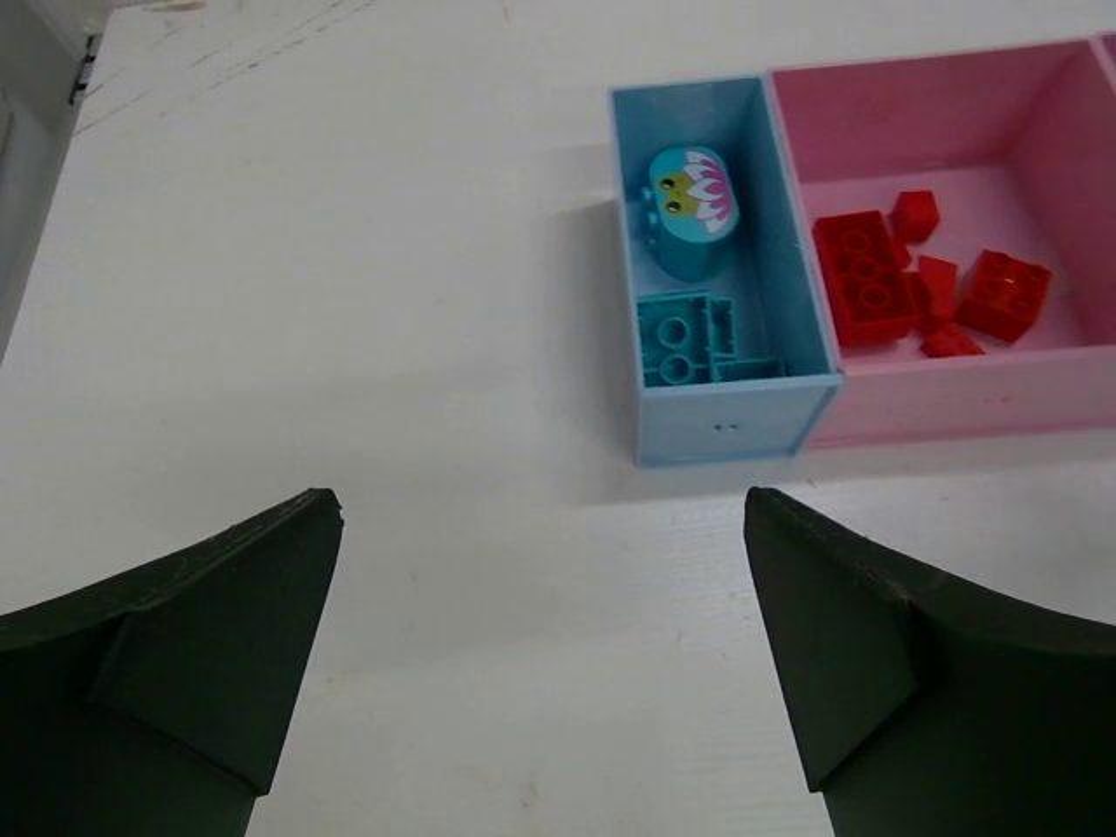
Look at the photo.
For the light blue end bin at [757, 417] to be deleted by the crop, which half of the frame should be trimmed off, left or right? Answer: right
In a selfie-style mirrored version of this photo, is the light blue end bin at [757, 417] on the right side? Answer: no
